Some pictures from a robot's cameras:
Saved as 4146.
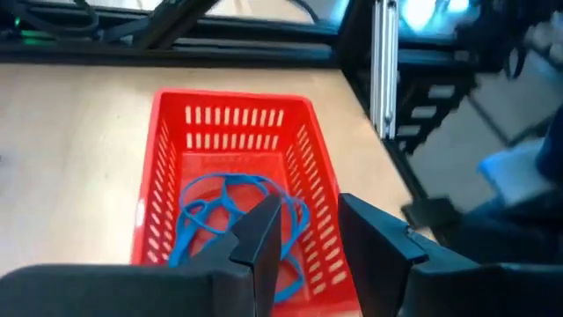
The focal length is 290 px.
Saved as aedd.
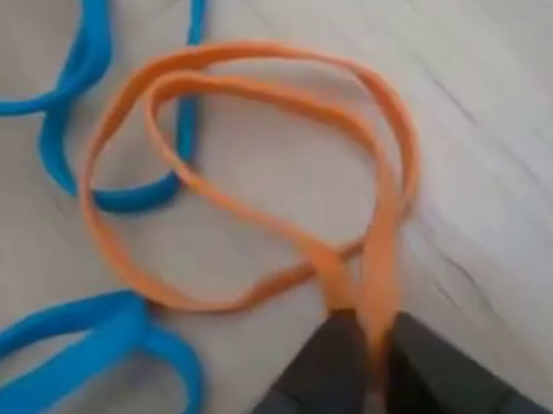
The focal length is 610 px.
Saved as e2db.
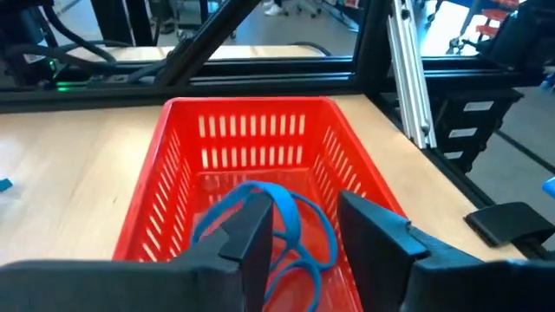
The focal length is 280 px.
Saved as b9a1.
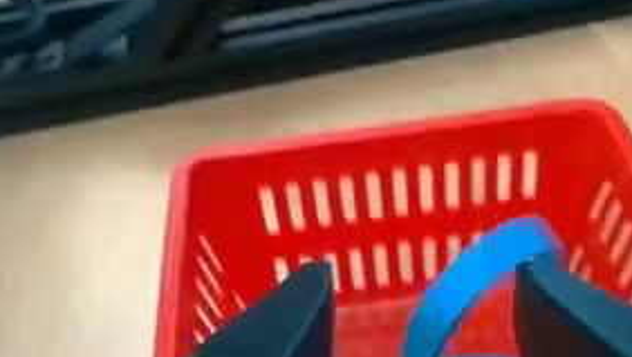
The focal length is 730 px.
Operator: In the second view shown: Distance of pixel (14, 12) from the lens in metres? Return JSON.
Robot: {"result_m": 0.145}
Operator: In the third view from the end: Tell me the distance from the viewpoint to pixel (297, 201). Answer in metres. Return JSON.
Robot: {"result_m": 0.119}
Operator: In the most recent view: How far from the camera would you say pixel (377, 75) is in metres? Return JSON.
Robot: {"result_m": 0.293}
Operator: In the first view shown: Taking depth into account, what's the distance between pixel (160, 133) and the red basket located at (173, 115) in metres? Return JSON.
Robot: {"result_m": 0.027}
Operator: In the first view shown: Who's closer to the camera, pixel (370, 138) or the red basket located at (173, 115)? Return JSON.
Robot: {"result": "red basket located at (173, 115)"}
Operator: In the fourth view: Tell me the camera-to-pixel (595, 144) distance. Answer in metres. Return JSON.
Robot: {"result_m": 0.180}
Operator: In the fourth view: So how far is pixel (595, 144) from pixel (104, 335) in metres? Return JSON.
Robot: {"result_m": 0.150}
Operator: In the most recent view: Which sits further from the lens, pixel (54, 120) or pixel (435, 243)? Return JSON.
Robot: {"result": "pixel (54, 120)"}
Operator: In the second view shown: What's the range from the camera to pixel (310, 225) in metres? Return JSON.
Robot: {"result_m": 0.117}
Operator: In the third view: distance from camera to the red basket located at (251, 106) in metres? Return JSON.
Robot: {"result_m": 0.191}
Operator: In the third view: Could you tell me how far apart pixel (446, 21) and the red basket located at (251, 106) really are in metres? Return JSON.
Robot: {"result_m": 4.075}
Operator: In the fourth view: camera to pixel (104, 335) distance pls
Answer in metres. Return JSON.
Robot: {"result_m": 0.220}
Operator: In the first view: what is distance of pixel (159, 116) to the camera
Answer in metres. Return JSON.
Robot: {"result_m": 0.187}
